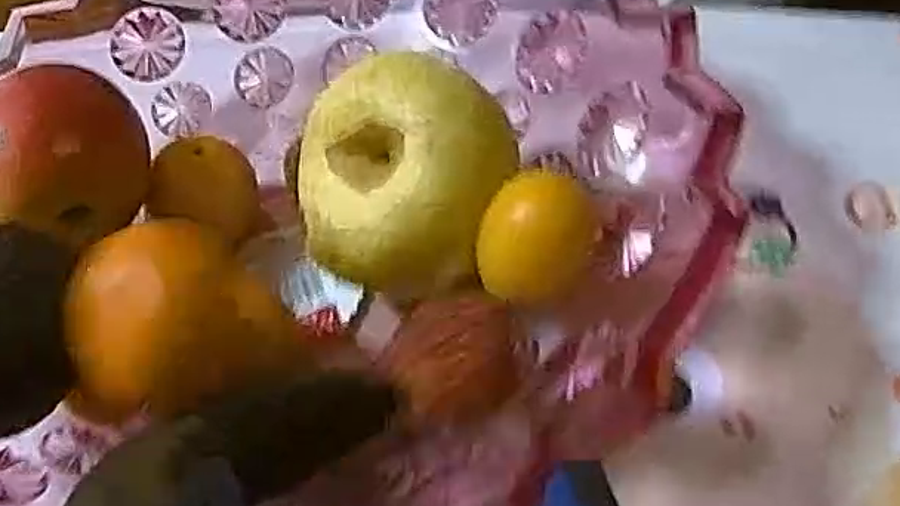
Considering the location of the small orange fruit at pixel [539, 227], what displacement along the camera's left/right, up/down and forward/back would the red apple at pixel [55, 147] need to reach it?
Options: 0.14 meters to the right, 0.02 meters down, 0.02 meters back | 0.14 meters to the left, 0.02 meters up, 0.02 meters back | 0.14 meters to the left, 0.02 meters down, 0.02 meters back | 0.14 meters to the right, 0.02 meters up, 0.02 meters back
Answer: 0.14 meters to the right, 0.02 meters down, 0.02 meters back
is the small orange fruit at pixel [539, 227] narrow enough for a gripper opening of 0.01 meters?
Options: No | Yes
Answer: No
